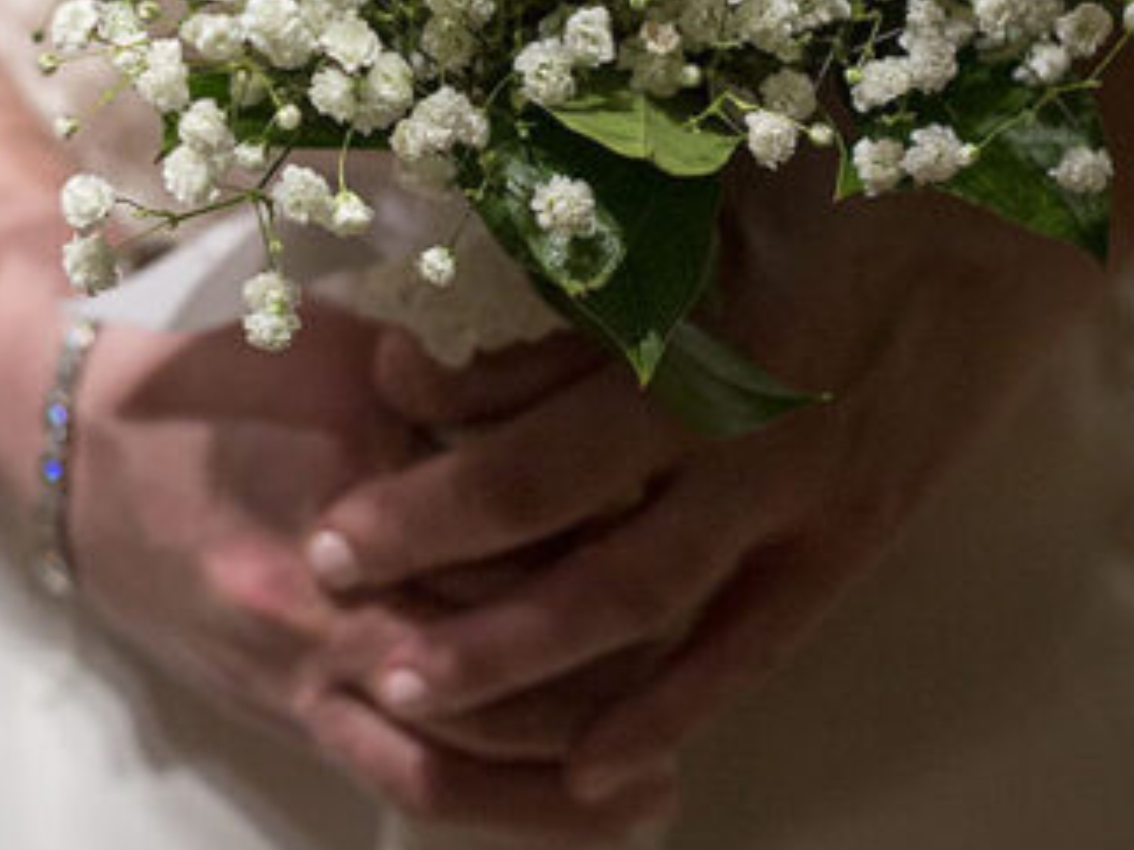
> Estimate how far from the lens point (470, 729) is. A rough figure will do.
79 centimetres.
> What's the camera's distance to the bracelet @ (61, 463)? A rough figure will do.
82 centimetres.
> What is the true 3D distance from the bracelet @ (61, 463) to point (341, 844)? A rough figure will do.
10 centimetres.
